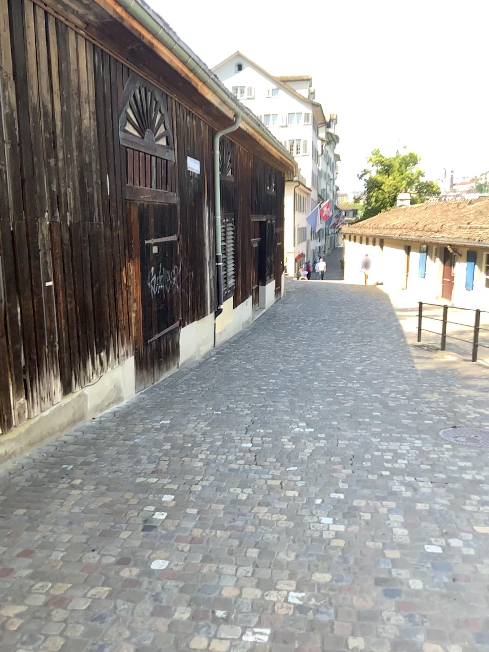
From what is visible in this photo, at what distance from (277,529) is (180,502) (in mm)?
777

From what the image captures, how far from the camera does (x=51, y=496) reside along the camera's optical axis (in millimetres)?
3859

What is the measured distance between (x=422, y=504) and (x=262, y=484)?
117cm

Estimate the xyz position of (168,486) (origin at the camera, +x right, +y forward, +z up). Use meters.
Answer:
(-0.58, 4.07, -1.22)

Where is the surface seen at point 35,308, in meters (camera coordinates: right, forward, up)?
(-1.86, 4.82, 0.14)

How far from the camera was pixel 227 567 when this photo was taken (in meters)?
2.91

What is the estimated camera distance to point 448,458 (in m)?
4.72

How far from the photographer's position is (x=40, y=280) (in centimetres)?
487

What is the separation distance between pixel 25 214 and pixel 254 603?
362 centimetres

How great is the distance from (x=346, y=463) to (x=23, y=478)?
2.60 m

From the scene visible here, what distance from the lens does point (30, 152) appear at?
4.71m

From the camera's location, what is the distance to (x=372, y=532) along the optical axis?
3.31m

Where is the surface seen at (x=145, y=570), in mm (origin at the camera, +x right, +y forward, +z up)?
(-532, 2873, -1306)

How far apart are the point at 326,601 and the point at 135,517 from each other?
4.77ft

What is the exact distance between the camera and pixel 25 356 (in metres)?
4.70

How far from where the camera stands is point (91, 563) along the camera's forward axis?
116 inches

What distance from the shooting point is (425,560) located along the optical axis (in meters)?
2.98
